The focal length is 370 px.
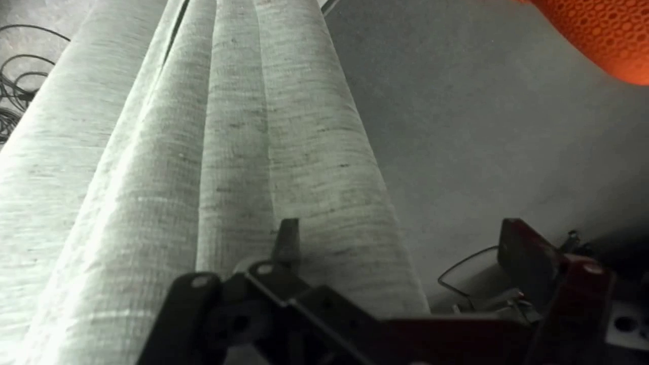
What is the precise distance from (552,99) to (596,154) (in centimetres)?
59.4

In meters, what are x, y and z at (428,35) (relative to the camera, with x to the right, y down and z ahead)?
(0.428, -0.621, 1.565)

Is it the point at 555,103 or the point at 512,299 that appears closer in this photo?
the point at 555,103

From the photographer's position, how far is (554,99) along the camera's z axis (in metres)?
1.834

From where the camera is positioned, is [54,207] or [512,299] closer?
[54,207]

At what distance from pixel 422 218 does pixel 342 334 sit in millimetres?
2380

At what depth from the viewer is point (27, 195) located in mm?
325

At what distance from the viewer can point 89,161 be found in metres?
0.376

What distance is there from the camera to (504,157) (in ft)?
6.894

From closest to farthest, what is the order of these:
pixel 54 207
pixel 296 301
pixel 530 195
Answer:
pixel 296 301, pixel 54 207, pixel 530 195

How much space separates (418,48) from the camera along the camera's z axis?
5.240 ft

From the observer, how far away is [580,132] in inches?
78.95

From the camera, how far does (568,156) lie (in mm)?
2140

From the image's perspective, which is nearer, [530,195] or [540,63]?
[540,63]

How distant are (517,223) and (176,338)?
127mm

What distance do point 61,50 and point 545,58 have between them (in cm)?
205.0

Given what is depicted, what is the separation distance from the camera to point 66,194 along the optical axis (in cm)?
33.7

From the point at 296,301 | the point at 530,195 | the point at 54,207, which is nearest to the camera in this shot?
the point at 296,301

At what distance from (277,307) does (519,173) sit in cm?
239.9

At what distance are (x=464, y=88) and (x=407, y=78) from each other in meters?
0.286

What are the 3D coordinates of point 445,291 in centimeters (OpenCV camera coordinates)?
(95.0, 86.3, 296.9)

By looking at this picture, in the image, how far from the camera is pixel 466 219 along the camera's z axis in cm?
243.2

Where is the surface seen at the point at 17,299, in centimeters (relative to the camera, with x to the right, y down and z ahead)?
(-21.4, 8.1, 25.8)
